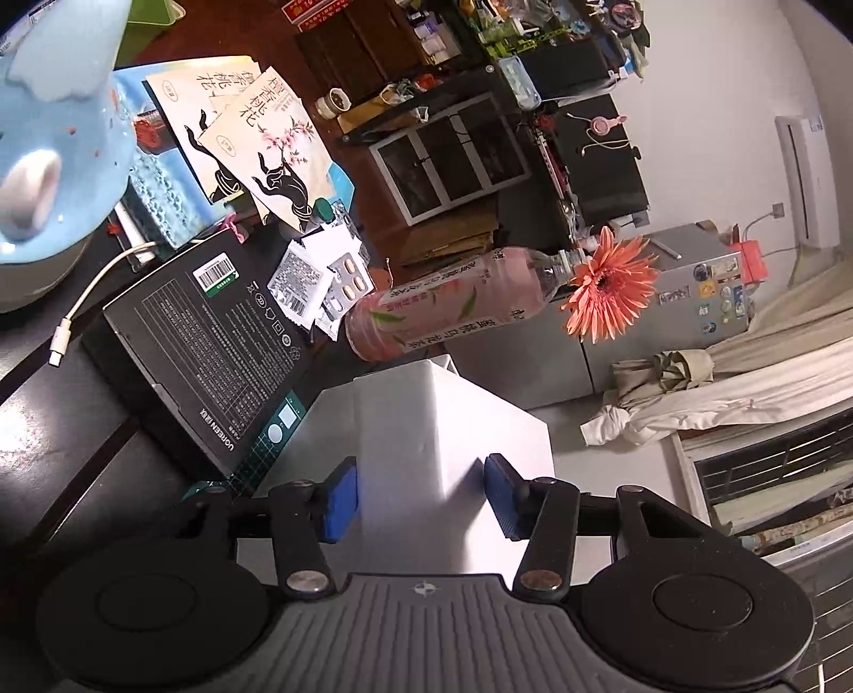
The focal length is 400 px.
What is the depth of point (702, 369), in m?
1.281
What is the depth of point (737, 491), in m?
1.251
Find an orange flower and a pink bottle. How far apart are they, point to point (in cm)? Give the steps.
Orange flower: at (608, 288), depth ≈ 28.7 cm
Pink bottle: at (453, 309), depth ≈ 32.1 cm
Difference across the image ≈ 12.3 cm
Depth difference = 32.1 − 28.7 = 3.4 cm
Straight-line distance = √(difference across the image² + depth difference²) = √(12.3² + 3.4²) = 12.8 cm
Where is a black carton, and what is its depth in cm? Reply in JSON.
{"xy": [202, 331], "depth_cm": 17.4}
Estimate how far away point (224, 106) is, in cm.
20.5
